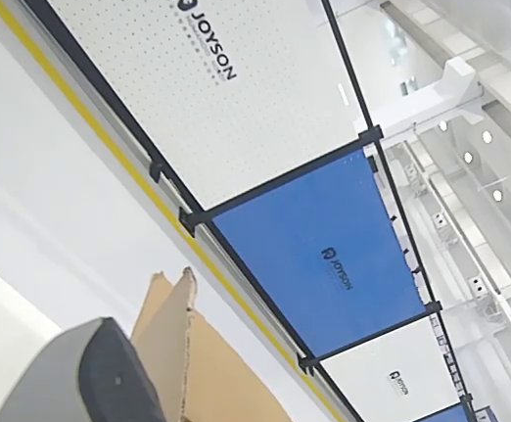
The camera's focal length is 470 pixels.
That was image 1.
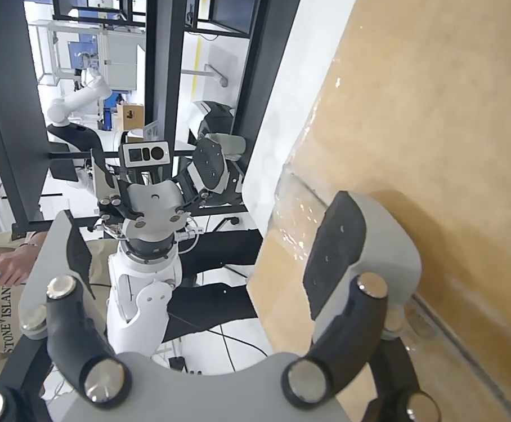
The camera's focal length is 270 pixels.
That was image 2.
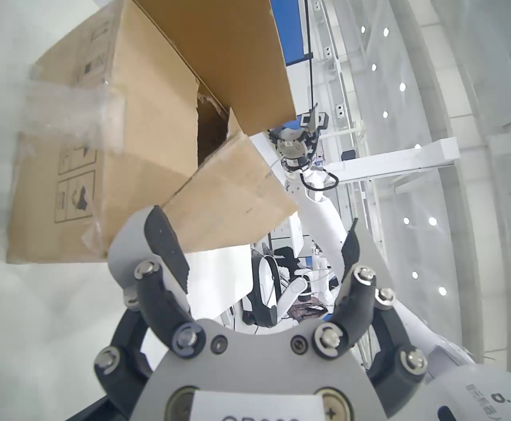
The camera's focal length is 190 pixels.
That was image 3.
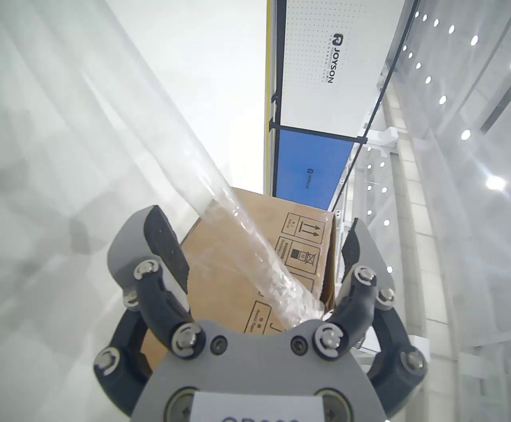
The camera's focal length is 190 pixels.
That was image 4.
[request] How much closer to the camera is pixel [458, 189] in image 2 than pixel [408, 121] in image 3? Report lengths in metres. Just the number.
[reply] 4.81
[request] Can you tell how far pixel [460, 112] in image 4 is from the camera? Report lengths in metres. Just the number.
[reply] 4.69
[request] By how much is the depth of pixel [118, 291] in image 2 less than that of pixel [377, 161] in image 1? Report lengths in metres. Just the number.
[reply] 2.25
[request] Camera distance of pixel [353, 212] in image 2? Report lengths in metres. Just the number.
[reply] 0.09
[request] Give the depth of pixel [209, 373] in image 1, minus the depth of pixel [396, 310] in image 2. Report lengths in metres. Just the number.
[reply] 0.40
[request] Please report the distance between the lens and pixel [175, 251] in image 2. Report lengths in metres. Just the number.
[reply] 0.37
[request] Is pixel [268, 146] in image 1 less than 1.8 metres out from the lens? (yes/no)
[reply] no
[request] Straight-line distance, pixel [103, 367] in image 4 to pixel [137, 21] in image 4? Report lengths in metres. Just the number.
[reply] 0.18
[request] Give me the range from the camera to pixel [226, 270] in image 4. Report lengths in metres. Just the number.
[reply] 0.20
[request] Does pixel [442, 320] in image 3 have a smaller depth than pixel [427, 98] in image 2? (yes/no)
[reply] no
